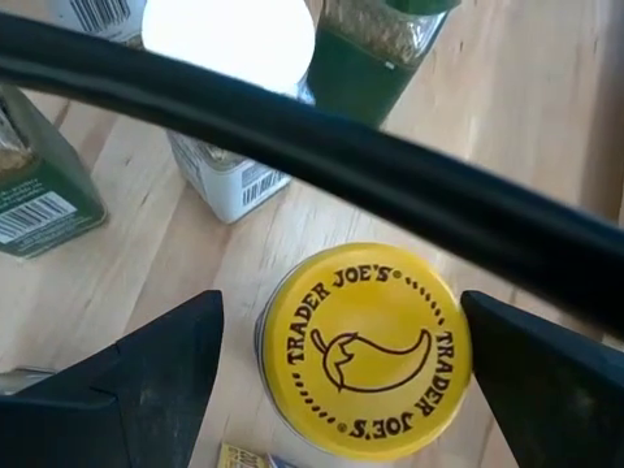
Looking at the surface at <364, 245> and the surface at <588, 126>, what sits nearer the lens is the surface at <364, 245>.
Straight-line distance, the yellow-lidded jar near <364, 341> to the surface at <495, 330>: 2.8 cm.
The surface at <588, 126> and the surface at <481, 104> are 6.9 cm apart.
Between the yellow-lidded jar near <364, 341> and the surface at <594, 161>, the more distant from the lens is the surface at <594, 161>.
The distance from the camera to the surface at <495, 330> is 8.9 cm.
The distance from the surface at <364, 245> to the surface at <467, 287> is 14.0 cm.
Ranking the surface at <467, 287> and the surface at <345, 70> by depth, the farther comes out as the surface at <467, 287>.
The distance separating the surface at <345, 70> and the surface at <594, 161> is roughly 17.4 cm.
